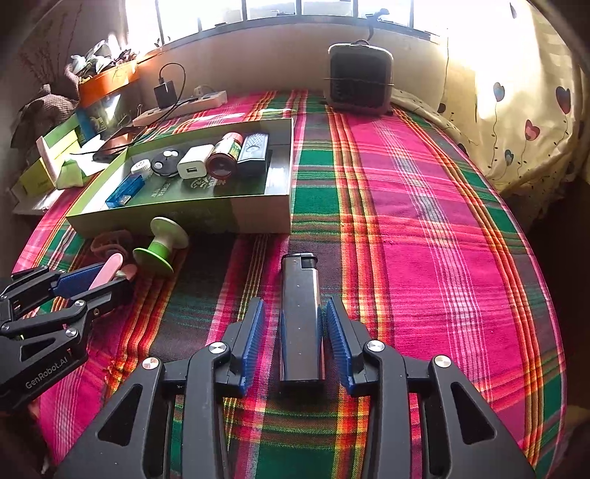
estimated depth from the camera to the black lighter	103 mm
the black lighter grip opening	22 mm
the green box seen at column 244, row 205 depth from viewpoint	141 mm
